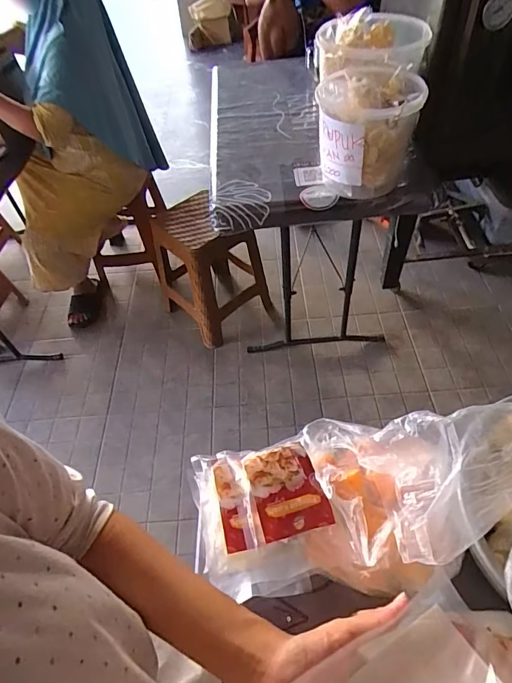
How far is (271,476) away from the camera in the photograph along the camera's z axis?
57.4 cm

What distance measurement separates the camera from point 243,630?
324mm

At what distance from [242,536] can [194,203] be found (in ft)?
4.129

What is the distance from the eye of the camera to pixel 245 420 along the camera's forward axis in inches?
60.49

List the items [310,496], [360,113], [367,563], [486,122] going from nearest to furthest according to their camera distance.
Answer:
[367,563] → [310,496] → [360,113] → [486,122]

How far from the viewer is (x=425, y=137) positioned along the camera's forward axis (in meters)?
1.326

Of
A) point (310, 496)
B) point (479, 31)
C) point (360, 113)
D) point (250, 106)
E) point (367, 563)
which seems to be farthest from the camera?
point (250, 106)

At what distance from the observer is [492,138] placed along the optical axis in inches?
50.73

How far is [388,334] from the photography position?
5.541 feet

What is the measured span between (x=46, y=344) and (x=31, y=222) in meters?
0.506

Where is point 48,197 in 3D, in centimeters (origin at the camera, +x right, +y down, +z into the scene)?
(-76.9, -53.3, 158.1)

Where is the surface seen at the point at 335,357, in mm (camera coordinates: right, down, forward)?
(312, 65, 1688)

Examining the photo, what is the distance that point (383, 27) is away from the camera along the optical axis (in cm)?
119.1

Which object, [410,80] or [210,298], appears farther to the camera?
[210,298]

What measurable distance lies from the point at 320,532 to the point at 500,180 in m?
1.366

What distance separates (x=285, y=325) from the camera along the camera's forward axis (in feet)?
5.617

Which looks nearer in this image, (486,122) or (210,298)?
(486,122)

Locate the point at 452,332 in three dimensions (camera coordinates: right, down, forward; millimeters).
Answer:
(793, -37, 1723)

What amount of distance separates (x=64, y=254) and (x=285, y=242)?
2.683 feet

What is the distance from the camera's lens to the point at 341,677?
0.974 ft

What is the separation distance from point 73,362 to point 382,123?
4.703 ft

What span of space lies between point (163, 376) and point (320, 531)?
122.1 centimetres
